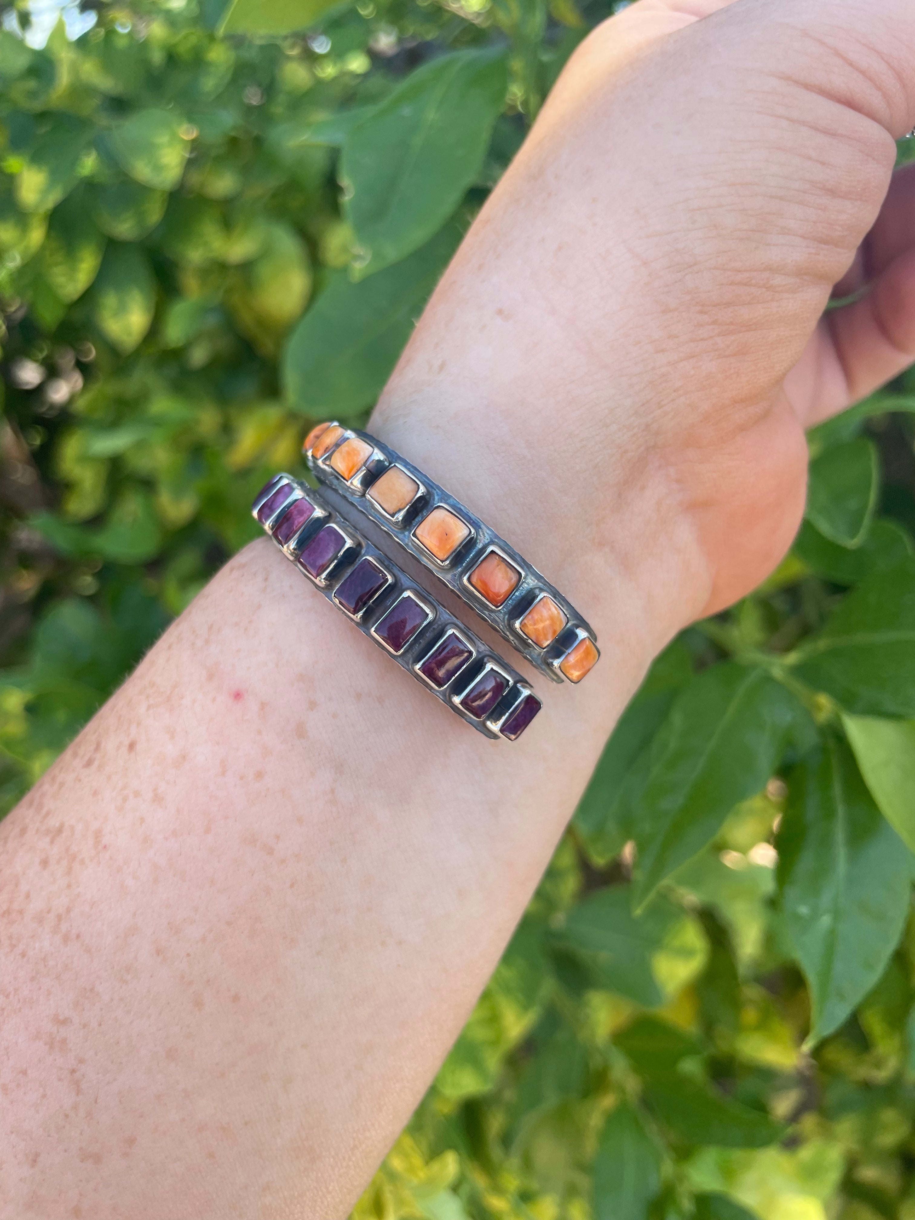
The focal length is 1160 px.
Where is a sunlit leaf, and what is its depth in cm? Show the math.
Position in the image: (708, 764)
Opposite edges: (637, 900), (764, 671)
Size in the image = sqrt((764 - 637)**2 + (900 - 671)**2) = 262 px
Physical size ~ 5.1 cm
Distance from the camera = focal length * physical size / size in the image = 1160 * 5.1 / 262 = 22.6 cm
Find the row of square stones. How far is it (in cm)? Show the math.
Position in the image: (449, 542)
Opposite edges: (315, 427), (593, 666)
Size in the image = sqrt((593 - 315)**2 + (666 - 427)**2) = 367 px
Physical size ~ 5.9 cm
Distance from the camera = focal length * physical size / size in the image = 1160 * 5.9 / 367 = 18.6 cm
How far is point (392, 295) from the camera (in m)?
0.275
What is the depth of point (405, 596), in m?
0.187
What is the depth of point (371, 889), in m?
0.197
